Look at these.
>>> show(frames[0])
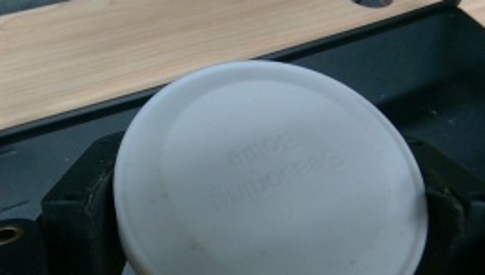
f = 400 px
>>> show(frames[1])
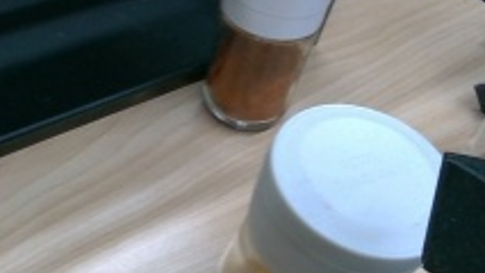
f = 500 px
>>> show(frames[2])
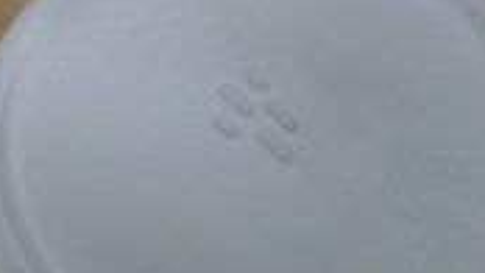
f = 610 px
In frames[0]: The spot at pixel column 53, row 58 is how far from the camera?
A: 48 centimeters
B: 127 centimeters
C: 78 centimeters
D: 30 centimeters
D
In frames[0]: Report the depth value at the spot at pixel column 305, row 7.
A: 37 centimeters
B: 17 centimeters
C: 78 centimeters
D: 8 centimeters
A
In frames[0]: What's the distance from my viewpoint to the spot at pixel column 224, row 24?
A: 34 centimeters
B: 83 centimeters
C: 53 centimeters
A
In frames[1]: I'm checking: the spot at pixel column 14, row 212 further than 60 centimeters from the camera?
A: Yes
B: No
B
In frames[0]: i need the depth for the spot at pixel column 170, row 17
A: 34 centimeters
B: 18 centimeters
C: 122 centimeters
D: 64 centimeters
A
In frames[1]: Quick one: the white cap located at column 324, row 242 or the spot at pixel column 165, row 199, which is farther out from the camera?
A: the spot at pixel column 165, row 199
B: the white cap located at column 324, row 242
A
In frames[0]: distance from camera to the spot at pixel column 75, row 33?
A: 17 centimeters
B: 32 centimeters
B
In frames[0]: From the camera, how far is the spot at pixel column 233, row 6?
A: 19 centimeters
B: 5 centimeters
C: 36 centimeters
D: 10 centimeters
C
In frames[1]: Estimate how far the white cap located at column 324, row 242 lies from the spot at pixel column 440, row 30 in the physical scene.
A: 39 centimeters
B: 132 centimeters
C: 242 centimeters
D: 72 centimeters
A
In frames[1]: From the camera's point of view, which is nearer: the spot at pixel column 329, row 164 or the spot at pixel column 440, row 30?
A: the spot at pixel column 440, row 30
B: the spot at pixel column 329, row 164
B
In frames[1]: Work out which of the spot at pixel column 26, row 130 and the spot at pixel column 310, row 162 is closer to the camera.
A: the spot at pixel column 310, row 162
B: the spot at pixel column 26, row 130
A
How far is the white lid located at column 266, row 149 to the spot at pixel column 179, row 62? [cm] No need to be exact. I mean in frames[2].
1 centimeter
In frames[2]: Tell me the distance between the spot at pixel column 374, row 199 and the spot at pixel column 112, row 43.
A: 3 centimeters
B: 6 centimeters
A
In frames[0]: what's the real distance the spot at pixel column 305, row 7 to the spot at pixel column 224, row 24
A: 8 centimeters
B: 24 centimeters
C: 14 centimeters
A
